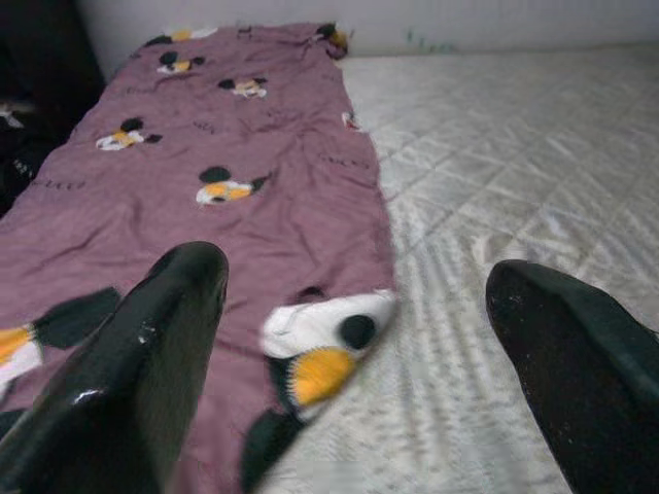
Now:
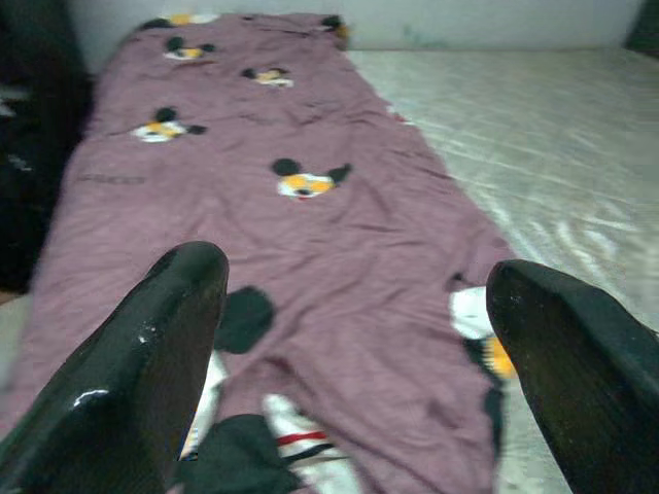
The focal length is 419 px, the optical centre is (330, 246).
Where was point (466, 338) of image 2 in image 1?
[270, 355]
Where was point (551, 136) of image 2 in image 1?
[524, 143]
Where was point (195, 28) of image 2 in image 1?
[192, 42]
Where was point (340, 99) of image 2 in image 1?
[302, 107]
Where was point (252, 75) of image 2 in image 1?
[231, 86]
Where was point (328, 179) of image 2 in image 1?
[249, 187]
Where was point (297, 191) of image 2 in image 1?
[212, 199]
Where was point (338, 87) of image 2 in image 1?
[307, 96]
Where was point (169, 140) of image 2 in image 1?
[123, 148]
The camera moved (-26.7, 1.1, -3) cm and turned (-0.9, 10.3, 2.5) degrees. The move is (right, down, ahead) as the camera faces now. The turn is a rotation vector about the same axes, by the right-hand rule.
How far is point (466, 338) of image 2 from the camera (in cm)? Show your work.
Same point in image 1: (270, 355)
Lens distortion: small
Corrected for the turn = (270, 355) rotated by (0.9, -10.3, -2.5) degrees = (196, 357)
Shift in x = 196 − 466 = -270 px
Pixels from centre = 196 − 330 = -134 px
Depth = (focal length × move right − pixels from centre × move ahead) ÷ shift = (419 × (-26.7) − (-134) × (-3)) ÷ (-270) = (-11187.3 − 402) ÷ (-270) = -11589.3 ÷ (-270) = 42.9 cm
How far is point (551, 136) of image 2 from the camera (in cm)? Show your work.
Same point in image 1: (524, 143)
Lens distortion: small
Corrected for the turn = (524, 143) rotated by (0.9, -10.3, -2.5) degrees = (435, 136)
Shift in x = 435 − 551 = -116 px
Pixels from centre = 435 − 330 = 105 px
Depth = (focal length × move right − pixels from centre × move ahead) ÷ shift = (419 × (-26.7) − 105 × (-3)) ÷ (-116) = (-11187.3 − (-315)) ÷ (-116) = -10872.3 ÷ (-116) = 93.7 cm
